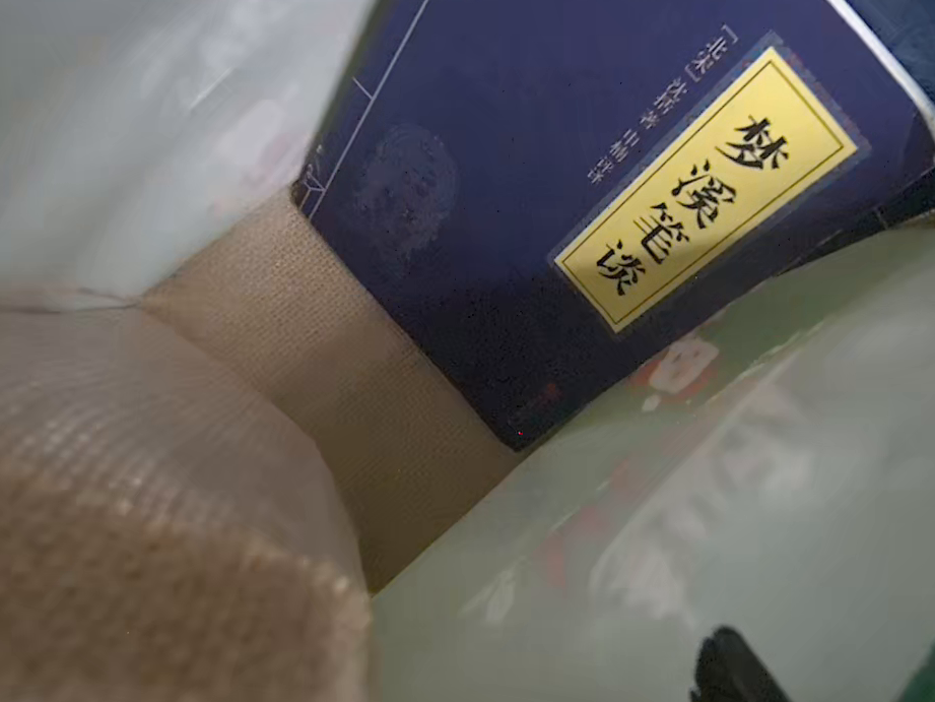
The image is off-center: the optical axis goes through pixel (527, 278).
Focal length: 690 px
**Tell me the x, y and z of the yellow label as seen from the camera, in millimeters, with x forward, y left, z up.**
(170, -59, 30)

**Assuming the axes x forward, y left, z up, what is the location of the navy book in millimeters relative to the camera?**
(163, -49, 54)

